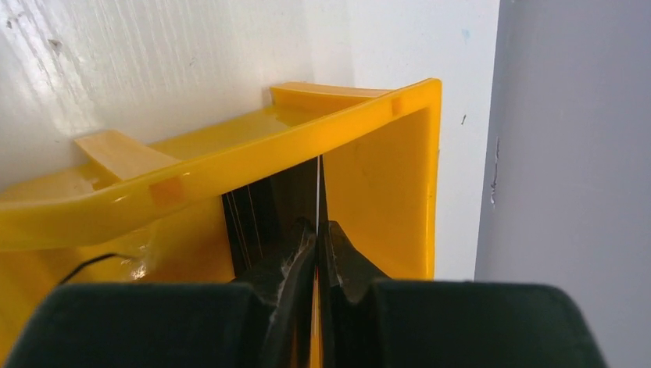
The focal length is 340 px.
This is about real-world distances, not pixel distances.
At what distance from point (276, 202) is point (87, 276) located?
0.091m

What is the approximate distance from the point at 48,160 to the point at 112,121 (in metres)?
0.026

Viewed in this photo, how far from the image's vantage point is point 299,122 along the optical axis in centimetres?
15.2

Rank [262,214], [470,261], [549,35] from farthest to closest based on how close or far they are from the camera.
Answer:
[470,261] > [549,35] > [262,214]

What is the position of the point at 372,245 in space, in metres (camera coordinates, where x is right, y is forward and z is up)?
(0.028, 0.205, -0.037)

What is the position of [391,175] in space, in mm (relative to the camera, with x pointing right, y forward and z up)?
(35, 176, 4)

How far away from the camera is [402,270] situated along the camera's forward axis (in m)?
0.196

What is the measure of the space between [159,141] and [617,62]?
42.5cm

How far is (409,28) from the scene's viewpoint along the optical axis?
259 mm

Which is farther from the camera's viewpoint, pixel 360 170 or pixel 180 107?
pixel 360 170

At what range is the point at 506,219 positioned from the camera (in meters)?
0.485

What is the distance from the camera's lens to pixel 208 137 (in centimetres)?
14.9

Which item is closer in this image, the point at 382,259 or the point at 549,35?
the point at 382,259

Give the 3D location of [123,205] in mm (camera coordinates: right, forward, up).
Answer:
(-44, 73, -5)

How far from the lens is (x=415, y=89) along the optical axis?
0.448ft

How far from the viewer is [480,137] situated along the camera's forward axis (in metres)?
0.410

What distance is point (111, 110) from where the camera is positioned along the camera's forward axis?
13.3 cm

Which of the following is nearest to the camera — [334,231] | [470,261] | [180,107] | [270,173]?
[270,173]

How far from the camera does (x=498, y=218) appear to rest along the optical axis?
0.493 meters

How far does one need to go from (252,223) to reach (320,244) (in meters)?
0.088

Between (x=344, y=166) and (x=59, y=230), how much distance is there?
14.5 cm

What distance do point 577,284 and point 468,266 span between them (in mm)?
134

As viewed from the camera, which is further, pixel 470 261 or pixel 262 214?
pixel 470 261
